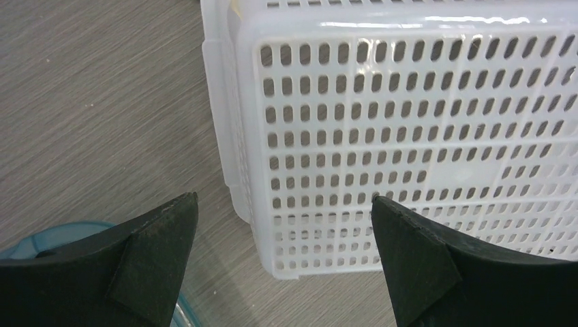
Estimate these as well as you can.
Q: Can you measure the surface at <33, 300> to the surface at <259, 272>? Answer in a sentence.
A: That's roughly 0.296 m.
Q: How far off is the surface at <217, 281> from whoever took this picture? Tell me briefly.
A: 0.329 m, roughly.
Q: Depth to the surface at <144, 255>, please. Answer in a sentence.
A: It's roughly 0.095 m from the lens.
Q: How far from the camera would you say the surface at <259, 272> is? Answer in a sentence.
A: The camera is 0.335 m from the surface at <259, 272>.
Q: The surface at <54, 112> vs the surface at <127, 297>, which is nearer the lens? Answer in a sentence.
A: The surface at <127, 297> is in front.
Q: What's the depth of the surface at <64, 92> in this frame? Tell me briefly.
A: Estimated at 0.334 m.
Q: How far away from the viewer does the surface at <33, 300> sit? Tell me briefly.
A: Depth: 0.055 m.
